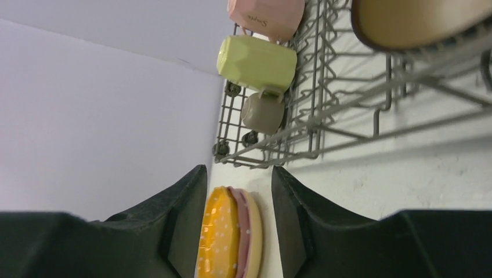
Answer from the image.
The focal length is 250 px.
Is the pink mug close enough for the gripper's fingertips, given they can travel 15 cm at most?
Answer: no
Hey, are your fingertips off to the left of the orange dotted plate at pixel [219, 236]?
Answer: no
